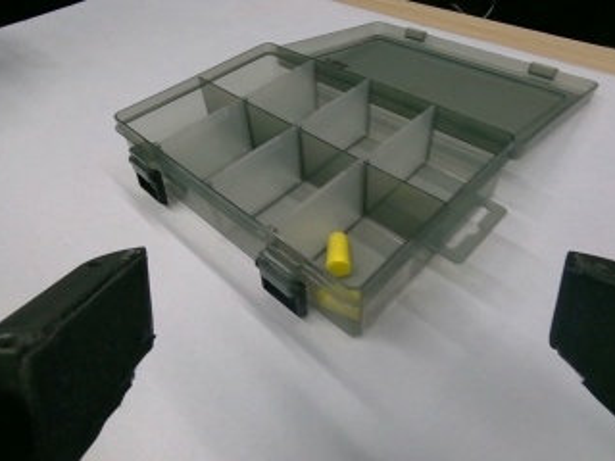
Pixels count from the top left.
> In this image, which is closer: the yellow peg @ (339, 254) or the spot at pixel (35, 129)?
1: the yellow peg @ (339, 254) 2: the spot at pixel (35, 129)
1: the yellow peg @ (339, 254)
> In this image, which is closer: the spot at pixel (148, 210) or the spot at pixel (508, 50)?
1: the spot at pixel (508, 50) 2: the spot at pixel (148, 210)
2: the spot at pixel (148, 210)
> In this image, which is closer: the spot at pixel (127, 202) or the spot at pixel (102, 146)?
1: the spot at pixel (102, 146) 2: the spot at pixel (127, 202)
2: the spot at pixel (127, 202)
